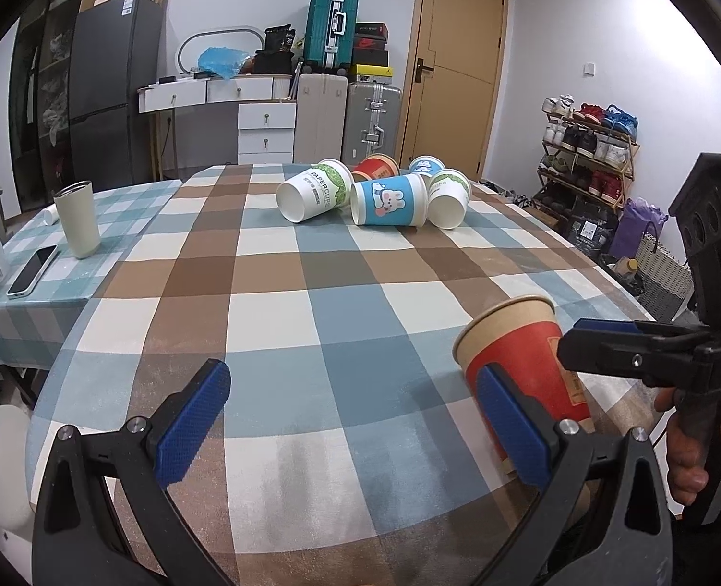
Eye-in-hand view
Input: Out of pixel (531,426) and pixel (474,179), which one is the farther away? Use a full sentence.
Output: Depth comparison of pixel (531,426) and pixel (474,179): the farther is pixel (474,179).
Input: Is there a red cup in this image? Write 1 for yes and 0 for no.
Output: 1
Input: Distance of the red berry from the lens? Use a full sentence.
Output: I don't see the red berry anywhere in the frame.
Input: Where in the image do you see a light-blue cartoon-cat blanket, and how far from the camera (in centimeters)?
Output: I can't answer that: there isn't a light-blue cartoon-cat blanket in the photo.
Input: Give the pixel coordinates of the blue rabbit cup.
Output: (389,201)
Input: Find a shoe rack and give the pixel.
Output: (585,152)
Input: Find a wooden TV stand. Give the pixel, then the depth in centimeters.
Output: I can't tell, because I don't see any wooden TV stand.
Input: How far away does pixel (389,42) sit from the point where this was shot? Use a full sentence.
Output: The camera is separated from pixel (389,42) by 166.2 cm.
